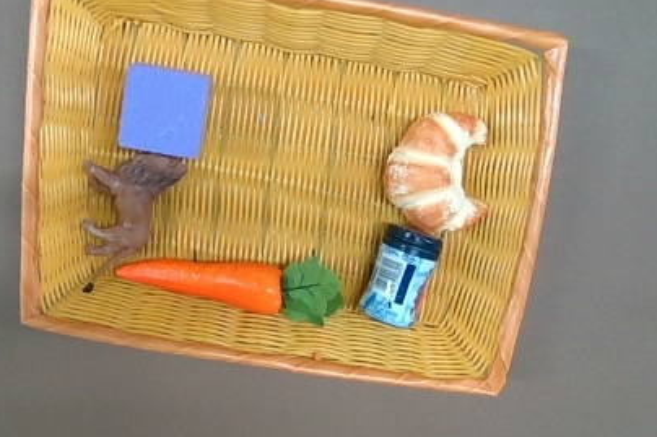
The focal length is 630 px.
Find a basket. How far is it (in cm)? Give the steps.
Pixel: (322, 77)
Opposite edges: (24, 138), (540, 220)
Size in the image = √((540 - 24)² + (220 - 138)²) = 522 px
Actual size ≈ 39.5 cm
Distance from the camera = focal length · actual size / size in the image = 630 · 39.5 / 522 = 47.7 cm
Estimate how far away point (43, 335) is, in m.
0.56
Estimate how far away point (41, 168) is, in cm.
47.5
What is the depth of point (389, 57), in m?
0.50
